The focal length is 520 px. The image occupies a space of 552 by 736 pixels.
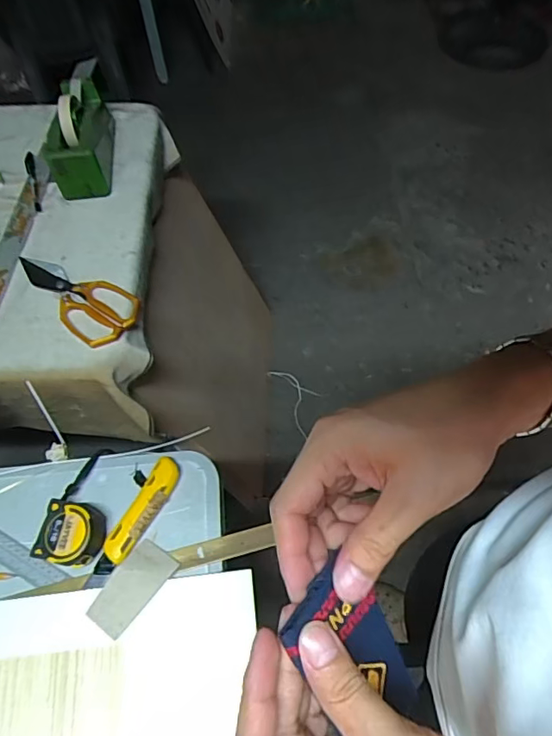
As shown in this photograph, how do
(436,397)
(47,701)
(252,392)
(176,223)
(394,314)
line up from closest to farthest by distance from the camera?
1. (436,397)
2. (47,701)
3. (176,223)
4. (252,392)
5. (394,314)

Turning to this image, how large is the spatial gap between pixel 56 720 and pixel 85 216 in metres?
0.706

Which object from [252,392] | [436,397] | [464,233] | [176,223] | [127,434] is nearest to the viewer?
[436,397]

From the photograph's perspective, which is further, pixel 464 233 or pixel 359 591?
pixel 464 233

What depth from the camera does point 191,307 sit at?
112.0 centimetres

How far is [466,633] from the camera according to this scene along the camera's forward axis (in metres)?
0.387

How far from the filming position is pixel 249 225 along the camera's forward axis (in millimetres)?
1869

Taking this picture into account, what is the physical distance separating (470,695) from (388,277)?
146.9cm

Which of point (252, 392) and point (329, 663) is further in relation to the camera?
point (252, 392)

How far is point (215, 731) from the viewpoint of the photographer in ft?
1.804

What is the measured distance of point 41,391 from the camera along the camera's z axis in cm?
74.4

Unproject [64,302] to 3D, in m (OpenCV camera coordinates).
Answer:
(-0.311, -0.097, 0.772)

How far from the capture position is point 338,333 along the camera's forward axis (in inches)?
62.96

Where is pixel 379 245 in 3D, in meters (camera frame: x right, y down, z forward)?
(0.360, -0.426, 1.819)

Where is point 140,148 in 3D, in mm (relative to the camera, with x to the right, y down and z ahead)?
(-248, -401, 959)

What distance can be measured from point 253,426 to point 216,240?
47.9 cm

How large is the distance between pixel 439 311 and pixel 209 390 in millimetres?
859

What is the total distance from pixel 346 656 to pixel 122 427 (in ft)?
2.210

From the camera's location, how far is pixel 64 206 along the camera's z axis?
882mm

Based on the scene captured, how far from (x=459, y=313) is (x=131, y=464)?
1.279 m

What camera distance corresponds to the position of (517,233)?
1.815 metres

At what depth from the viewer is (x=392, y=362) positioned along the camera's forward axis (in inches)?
60.92

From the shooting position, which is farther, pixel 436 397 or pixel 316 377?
pixel 316 377
